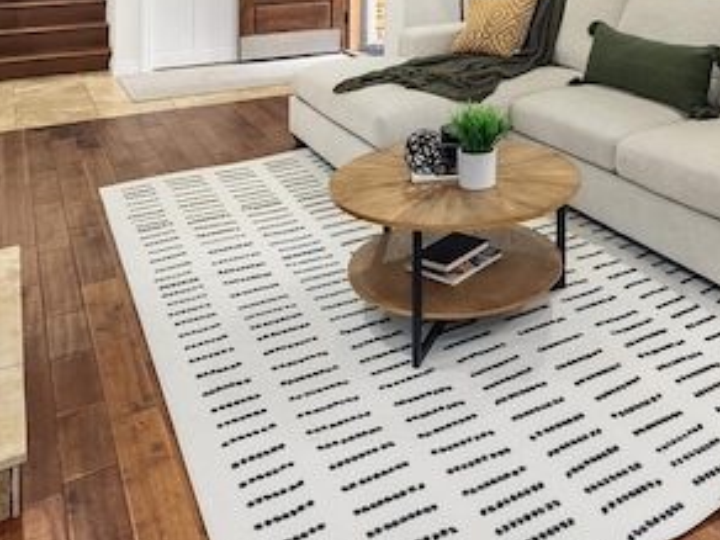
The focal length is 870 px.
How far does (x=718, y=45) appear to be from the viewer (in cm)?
366

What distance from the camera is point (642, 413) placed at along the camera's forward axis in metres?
2.31

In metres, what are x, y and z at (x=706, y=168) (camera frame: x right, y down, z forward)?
(1.20, -0.35, 2.86)

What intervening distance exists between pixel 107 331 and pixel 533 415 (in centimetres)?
150

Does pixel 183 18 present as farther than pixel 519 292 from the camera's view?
Yes

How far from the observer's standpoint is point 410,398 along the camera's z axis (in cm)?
250

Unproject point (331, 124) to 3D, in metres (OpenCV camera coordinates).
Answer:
(-0.14, -0.78, 4.66)

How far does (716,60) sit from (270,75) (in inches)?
182

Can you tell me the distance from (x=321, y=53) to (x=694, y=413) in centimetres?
676

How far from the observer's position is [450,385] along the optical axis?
2.54 metres

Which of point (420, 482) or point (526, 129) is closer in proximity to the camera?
point (420, 482)

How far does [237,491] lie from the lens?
2.17 metres

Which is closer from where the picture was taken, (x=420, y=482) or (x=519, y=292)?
(x=420, y=482)

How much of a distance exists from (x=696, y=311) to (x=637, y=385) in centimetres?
57

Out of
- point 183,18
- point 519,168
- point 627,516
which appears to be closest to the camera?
point 627,516

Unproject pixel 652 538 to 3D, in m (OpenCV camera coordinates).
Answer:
(0.64, 0.59, 1.85)

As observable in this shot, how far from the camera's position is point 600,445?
2194 mm

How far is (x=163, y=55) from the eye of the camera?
7.99m

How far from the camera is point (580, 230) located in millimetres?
3682

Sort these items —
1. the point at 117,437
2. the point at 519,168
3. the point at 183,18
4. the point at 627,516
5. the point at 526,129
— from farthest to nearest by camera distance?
the point at 183,18, the point at 526,129, the point at 519,168, the point at 117,437, the point at 627,516

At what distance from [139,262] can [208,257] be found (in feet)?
0.86

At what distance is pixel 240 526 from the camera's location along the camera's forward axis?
6.71ft

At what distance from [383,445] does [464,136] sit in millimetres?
1011
